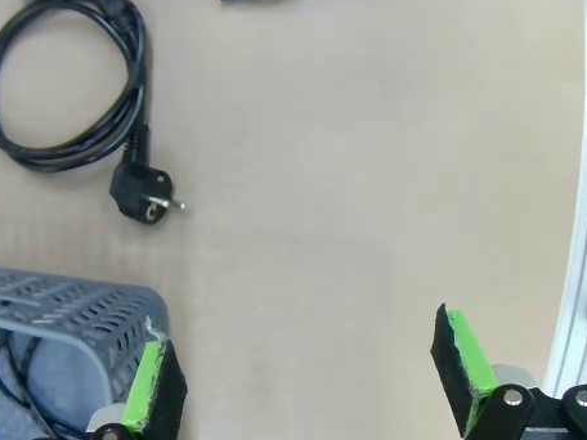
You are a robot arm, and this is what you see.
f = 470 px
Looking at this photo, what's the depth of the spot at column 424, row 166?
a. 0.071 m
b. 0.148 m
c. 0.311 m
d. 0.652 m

c

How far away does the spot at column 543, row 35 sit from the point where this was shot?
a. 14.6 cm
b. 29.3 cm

b

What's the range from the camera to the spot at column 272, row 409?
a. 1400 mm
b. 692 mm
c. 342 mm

c

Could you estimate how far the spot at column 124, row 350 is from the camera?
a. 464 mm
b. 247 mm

b

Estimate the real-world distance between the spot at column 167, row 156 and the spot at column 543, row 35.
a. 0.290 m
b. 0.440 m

a

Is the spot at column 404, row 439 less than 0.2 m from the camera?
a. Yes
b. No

b

